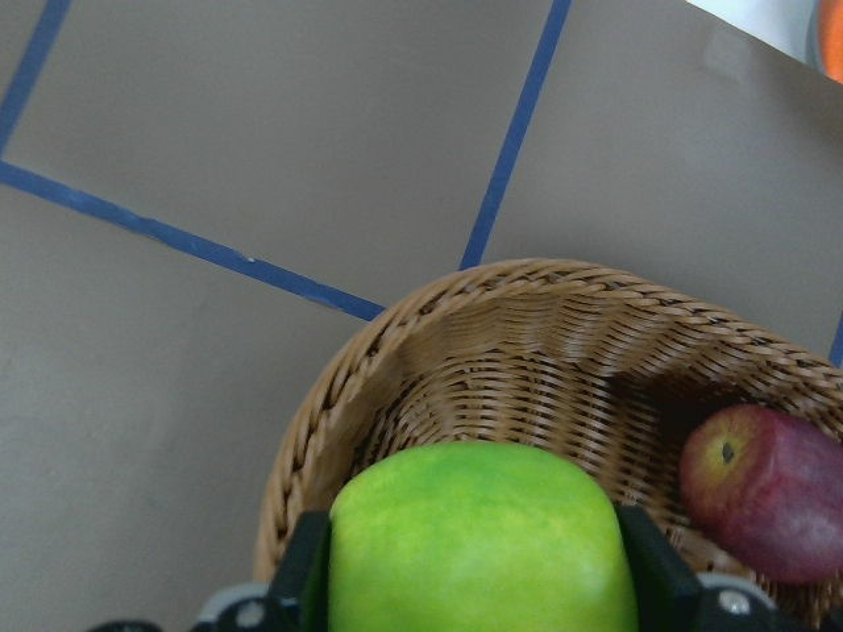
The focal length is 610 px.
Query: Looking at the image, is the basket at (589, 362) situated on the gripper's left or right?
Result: Right.
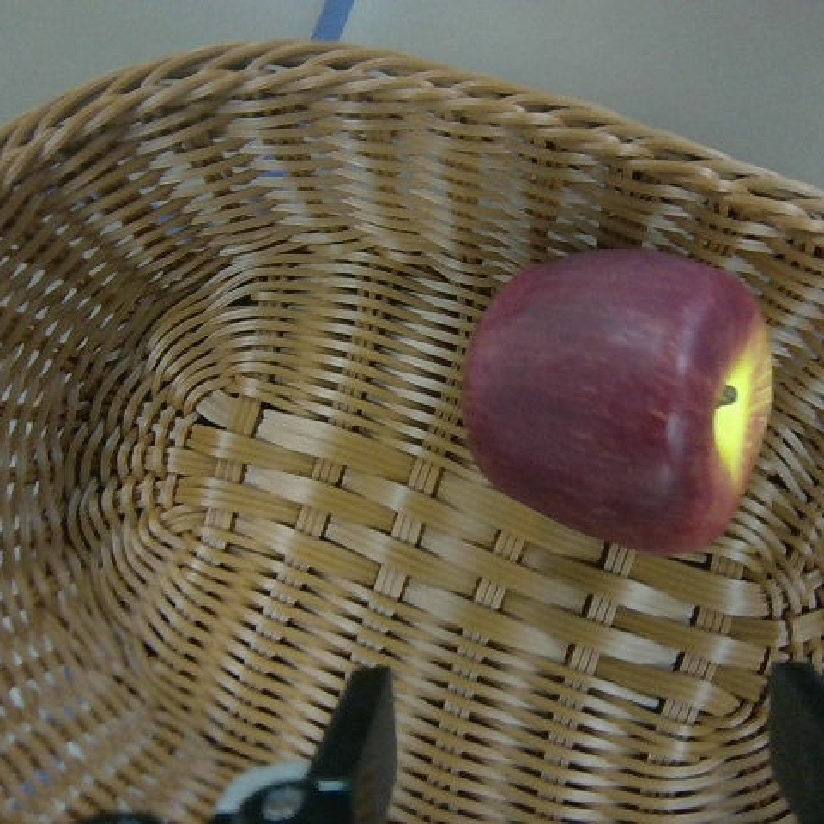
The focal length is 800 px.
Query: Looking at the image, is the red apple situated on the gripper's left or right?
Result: Right.
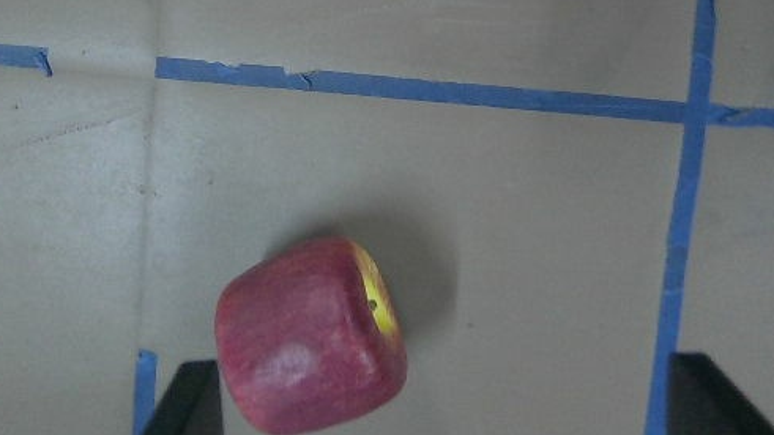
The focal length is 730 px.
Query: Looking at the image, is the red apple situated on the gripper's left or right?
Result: Left.
